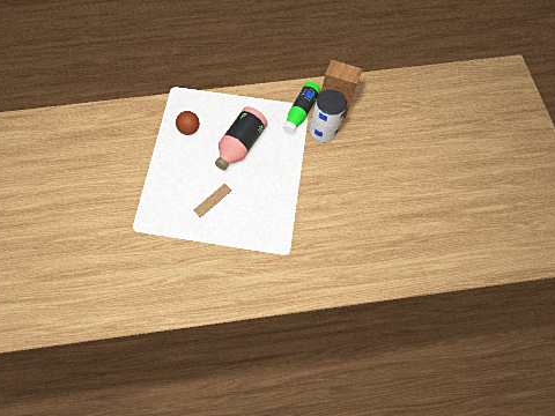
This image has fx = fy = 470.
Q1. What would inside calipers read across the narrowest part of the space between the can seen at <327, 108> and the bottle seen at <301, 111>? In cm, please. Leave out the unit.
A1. 1.7

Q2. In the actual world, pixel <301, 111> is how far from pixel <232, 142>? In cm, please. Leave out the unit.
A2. 18.9

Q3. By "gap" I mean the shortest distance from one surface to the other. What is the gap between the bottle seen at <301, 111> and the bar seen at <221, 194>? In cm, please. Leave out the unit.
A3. 19.2

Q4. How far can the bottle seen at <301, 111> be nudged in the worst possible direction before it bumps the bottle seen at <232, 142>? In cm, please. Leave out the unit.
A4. 3.6

